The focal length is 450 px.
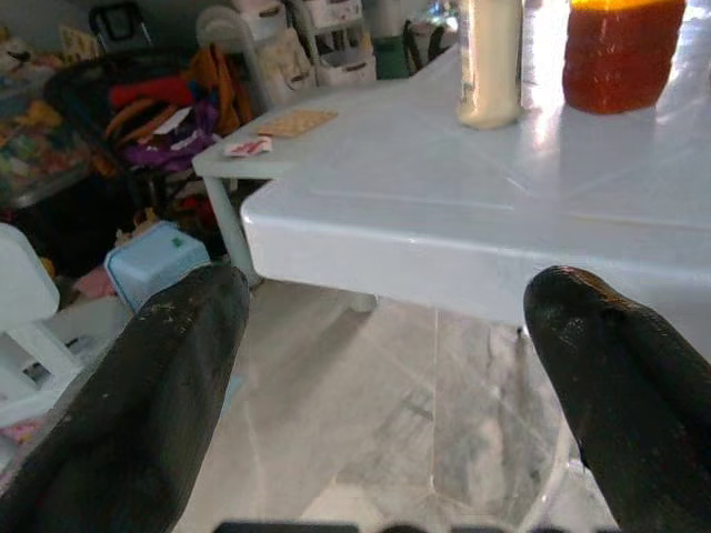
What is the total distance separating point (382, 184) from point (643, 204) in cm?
13.6

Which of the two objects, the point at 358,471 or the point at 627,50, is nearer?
the point at 627,50

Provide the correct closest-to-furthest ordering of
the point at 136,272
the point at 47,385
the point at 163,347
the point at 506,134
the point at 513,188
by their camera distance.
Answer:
the point at 163,347 < the point at 513,188 < the point at 506,134 < the point at 47,385 < the point at 136,272

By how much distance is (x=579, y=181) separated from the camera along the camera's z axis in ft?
0.787

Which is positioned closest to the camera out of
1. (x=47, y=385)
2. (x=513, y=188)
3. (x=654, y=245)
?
(x=654, y=245)

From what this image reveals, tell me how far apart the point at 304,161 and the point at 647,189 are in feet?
0.696

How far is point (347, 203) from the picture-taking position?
10.27 inches

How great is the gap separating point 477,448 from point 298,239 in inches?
32.04

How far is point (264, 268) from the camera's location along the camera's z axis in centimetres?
28.2

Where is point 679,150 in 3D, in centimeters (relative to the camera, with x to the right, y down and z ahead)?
(17.7, -6.4, 24.8)

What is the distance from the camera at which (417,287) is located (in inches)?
9.24

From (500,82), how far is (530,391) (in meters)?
0.861

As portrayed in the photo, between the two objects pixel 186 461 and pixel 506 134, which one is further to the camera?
pixel 506 134

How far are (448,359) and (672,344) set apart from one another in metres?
1.085

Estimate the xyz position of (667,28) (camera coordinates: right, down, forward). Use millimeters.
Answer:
(189, -146, 276)

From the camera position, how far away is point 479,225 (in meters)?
0.219

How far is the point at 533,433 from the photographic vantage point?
92.4cm

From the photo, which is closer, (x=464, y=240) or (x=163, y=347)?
(x=163, y=347)

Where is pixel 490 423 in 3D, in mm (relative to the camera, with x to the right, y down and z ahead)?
(280, 331, 958)

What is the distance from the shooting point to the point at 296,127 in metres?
1.322

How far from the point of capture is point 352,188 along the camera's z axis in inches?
10.90

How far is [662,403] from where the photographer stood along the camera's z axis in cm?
6.1

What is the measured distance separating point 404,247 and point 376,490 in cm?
79.8
